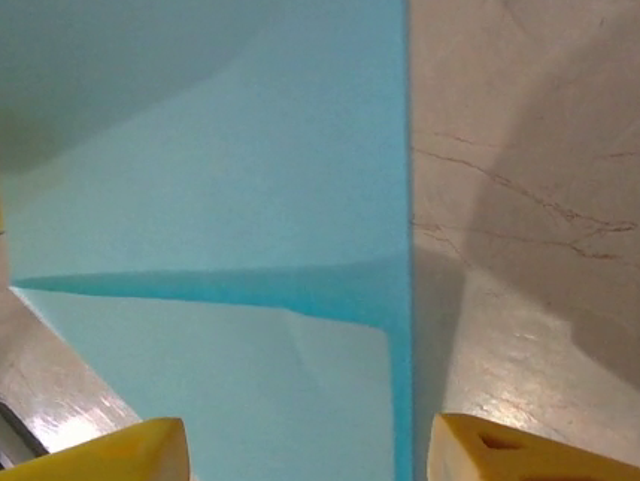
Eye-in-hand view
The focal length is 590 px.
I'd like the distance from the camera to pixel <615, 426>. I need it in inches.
Its depth is about 4.3 inches.
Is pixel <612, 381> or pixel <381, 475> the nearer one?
Pixel <612, 381>, it seems.
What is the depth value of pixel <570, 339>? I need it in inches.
The depth is 4.4 inches.
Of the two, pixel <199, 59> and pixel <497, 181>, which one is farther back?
Pixel <199, 59> is further away.
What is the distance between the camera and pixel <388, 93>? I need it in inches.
It's roughly 5.0 inches from the lens.
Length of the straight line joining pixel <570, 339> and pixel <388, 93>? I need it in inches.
Straight line: 2.4 inches.
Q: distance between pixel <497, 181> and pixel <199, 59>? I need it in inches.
roughly 3.5 inches
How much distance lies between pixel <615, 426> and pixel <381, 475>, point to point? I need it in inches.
Roughly 2.2 inches in a straight line.
